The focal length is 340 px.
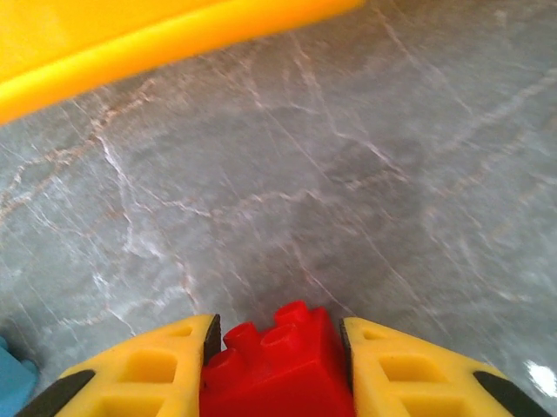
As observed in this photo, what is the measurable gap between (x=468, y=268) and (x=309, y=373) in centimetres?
5.1

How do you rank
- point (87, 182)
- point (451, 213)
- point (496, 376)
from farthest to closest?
1. point (87, 182)
2. point (451, 213)
3. point (496, 376)

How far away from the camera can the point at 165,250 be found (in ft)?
0.363

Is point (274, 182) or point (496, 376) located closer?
point (496, 376)

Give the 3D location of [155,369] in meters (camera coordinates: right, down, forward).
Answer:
(-0.027, 0.035, 0.071)

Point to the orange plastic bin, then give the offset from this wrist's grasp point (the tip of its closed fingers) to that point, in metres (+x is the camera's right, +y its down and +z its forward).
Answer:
[130, 43], offset (-0.033, -0.070, -0.021)

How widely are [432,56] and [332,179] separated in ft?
0.135

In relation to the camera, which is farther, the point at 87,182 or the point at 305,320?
the point at 87,182

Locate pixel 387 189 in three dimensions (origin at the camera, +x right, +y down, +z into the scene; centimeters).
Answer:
(2.9, -0.4, 9.3)

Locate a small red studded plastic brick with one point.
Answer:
(278,369)

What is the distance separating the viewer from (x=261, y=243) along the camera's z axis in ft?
0.337

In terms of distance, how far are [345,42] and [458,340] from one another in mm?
87

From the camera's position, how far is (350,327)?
0.083 meters

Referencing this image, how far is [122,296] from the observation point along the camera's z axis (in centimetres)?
11.6

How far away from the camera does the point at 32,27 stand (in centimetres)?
7.0

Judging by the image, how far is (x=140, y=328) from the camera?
0.378 ft

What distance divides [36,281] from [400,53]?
144 mm

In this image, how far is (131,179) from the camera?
0.112m

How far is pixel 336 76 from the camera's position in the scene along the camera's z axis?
94mm
